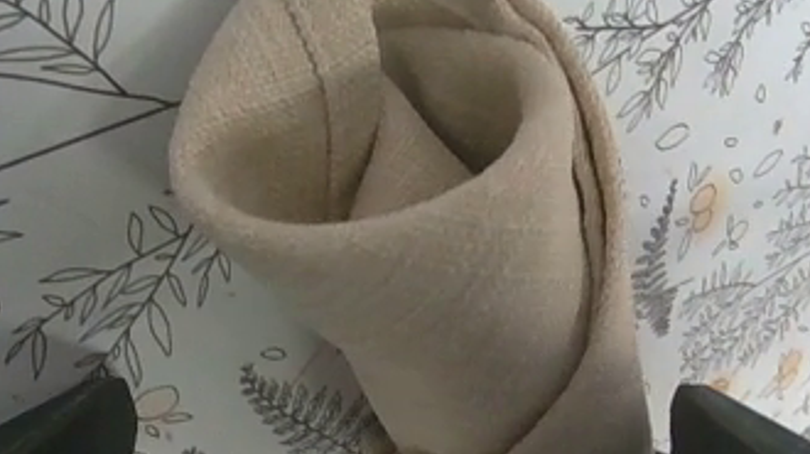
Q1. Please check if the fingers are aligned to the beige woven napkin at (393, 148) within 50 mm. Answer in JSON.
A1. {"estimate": true}

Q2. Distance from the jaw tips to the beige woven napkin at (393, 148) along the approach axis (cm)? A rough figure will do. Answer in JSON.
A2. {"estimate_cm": 2}

